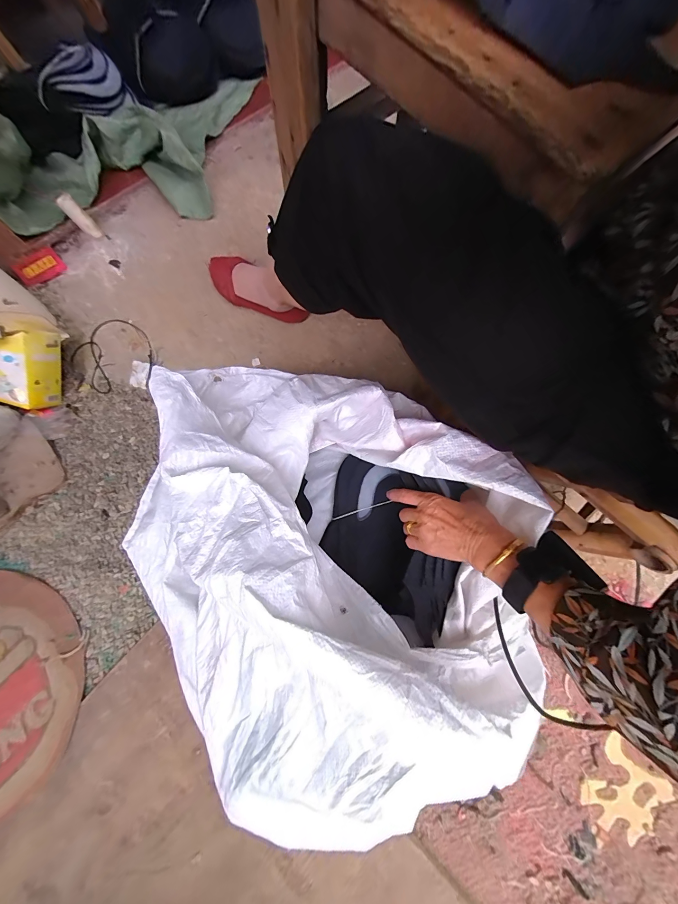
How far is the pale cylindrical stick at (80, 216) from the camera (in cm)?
65.3
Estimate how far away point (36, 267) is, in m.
0.654
